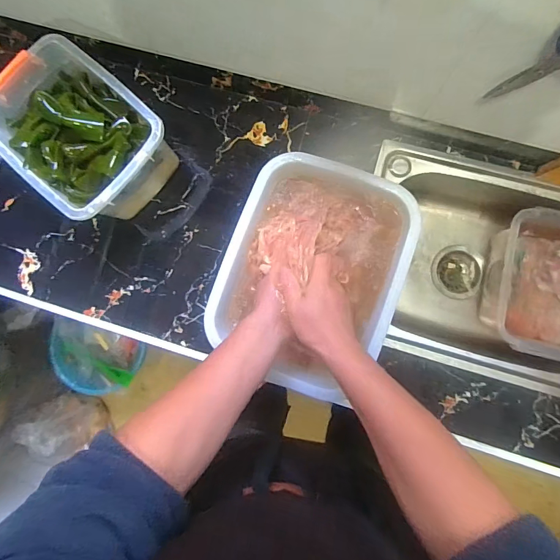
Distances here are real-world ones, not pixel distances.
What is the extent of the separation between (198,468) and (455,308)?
1.935ft

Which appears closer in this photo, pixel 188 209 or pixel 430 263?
pixel 188 209

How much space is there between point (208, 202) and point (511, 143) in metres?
0.495

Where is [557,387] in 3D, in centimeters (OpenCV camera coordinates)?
(43.2, 16.2, 62.8)

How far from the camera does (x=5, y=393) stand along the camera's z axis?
0.899 metres

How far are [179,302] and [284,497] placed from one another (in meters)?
0.364

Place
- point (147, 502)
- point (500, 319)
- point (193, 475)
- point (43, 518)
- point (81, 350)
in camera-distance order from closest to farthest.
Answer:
point (43, 518) → point (147, 502) → point (193, 475) → point (500, 319) → point (81, 350)

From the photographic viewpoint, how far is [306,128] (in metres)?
0.654

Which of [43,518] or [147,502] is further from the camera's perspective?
[147,502]

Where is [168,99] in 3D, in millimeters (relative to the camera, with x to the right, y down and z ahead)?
(-199, -323, 659)

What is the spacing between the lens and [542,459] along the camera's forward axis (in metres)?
0.618

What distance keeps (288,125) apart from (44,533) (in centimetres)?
60.3

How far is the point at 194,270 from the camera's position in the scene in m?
0.673

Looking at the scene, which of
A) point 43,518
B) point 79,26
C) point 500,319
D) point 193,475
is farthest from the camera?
point 500,319

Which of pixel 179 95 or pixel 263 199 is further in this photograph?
pixel 179 95

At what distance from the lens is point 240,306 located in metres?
0.609

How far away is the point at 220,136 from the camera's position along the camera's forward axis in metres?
0.659

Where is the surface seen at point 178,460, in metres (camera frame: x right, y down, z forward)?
(-0.095, 0.165, 0.384)

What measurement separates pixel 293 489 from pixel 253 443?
16.4 cm

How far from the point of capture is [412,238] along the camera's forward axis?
529 mm

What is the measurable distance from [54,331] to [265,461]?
0.850 m

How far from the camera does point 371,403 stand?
16.17 inches

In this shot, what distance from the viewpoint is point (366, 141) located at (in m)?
0.641
